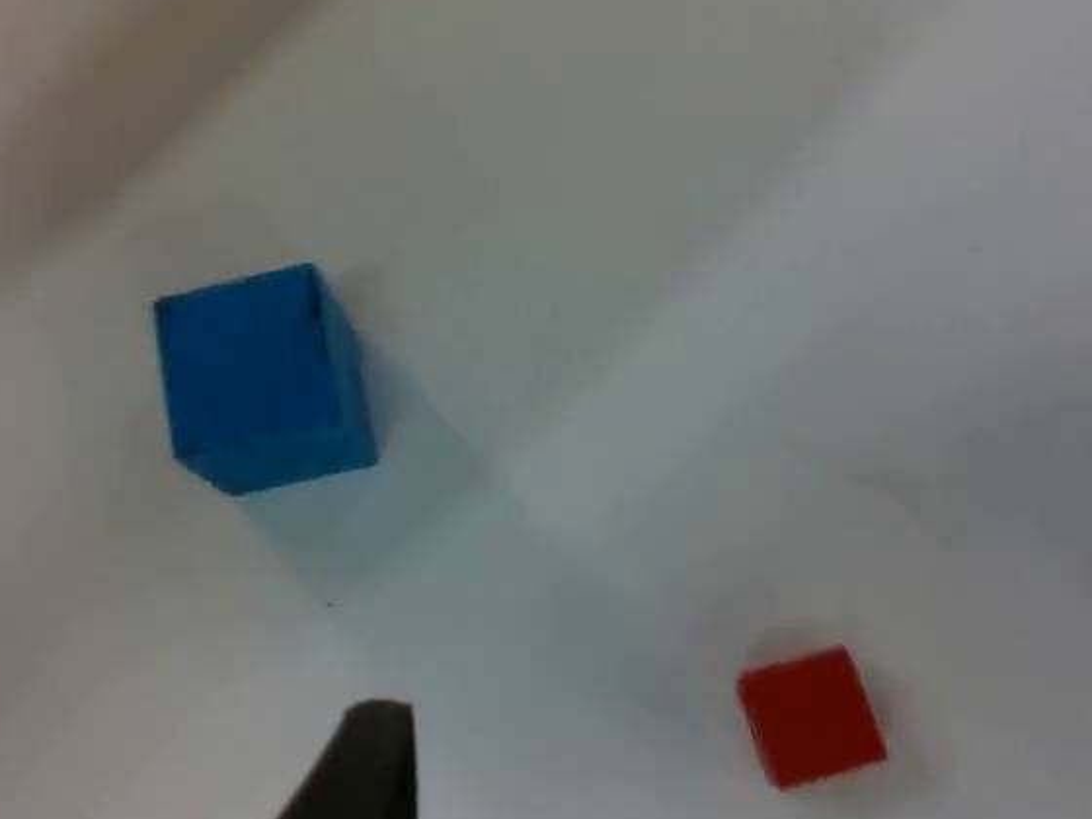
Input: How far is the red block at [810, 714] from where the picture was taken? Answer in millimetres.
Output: 310 millimetres
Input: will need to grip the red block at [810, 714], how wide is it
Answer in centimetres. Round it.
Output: 3 centimetres
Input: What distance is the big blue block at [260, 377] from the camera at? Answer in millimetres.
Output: 321 millimetres
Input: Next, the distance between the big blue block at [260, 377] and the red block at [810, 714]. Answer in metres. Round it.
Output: 0.17 metres
